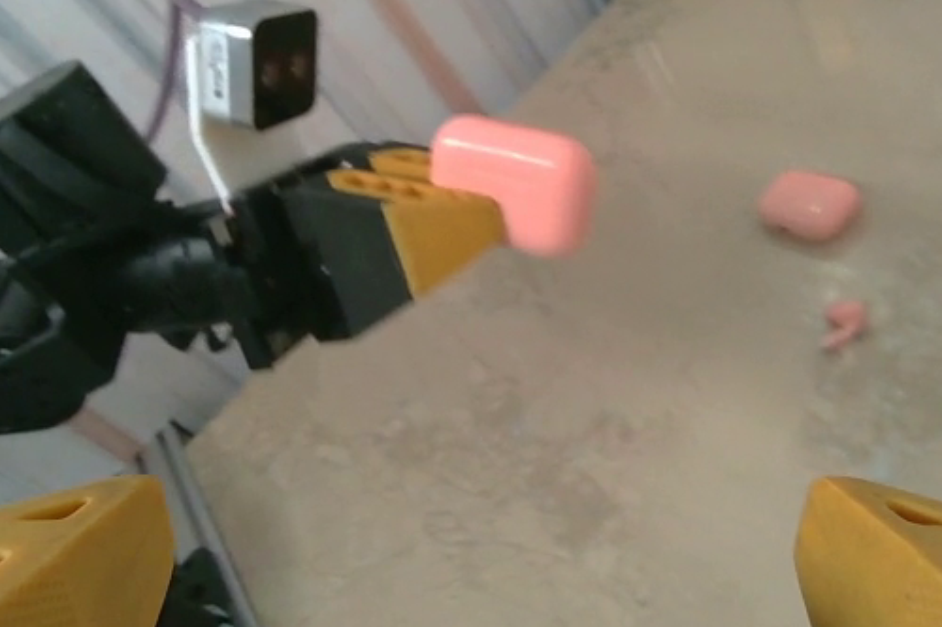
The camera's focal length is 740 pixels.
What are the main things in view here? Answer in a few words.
Robot arm, grippers, camera, two cases, earbud, tabletop

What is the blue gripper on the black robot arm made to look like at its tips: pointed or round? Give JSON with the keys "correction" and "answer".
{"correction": "the gripper fingers are yellow-orange, not blue", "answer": "they taper towards the tips, so pointed is closer than round"}

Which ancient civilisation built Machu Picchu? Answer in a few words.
The Inca

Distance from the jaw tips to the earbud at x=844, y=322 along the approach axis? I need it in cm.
27.8 cm

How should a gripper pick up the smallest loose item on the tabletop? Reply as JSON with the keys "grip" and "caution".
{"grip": "pinch it gently between the fingertips", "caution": "it is small and smooth, so avoid squeezing hard or letting it slip"}

